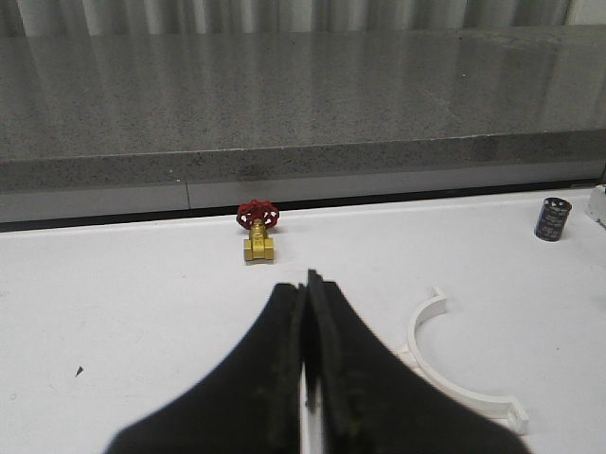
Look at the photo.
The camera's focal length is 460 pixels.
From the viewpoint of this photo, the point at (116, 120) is sixty-three centimetres away.
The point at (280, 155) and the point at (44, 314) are thirty centimetres apart.
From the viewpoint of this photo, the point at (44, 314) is forty-six centimetres away.
